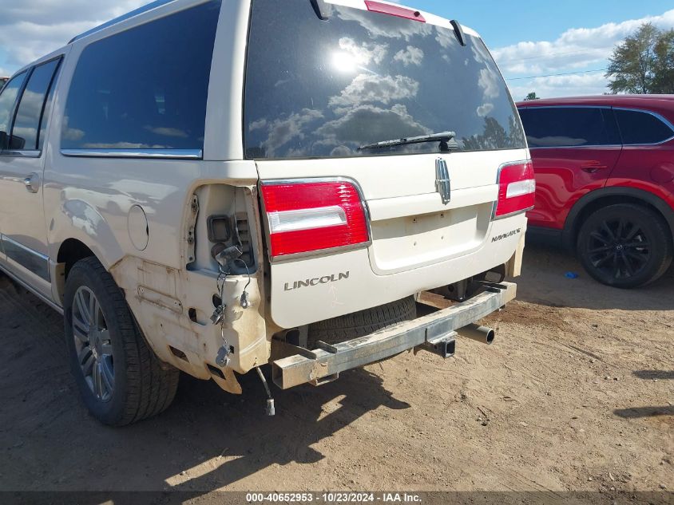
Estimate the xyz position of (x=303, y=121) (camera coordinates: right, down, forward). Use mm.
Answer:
(-144, -571, 2510)

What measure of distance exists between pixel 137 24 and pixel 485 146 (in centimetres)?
205

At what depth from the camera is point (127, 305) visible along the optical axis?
3095 mm

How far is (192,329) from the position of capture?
8.29ft

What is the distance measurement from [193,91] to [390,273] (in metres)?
1.24

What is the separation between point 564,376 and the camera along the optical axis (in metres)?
4.01

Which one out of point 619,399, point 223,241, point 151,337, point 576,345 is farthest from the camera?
point 576,345

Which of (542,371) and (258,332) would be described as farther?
(542,371)

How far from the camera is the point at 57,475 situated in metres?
2.98

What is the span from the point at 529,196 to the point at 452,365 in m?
1.32

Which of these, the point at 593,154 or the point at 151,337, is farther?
the point at 593,154

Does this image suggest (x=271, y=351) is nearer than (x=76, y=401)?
Yes

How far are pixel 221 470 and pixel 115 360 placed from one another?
0.81 metres

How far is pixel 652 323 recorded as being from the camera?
501 cm

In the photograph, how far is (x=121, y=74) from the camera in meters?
3.15

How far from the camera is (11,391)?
3.87 metres

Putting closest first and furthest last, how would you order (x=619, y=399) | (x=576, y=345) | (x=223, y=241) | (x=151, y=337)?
(x=223, y=241) < (x=151, y=337) < (x=619, y=399) < (x=576, y=345)

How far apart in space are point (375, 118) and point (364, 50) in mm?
340

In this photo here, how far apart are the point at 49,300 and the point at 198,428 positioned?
159 cm

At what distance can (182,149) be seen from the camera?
251 centimetres

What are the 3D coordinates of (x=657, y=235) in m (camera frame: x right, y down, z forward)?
(3.21, -0.17, 5.77)

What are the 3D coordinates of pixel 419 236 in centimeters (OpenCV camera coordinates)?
(43, -8, 299)

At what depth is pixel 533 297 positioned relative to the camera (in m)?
5.80
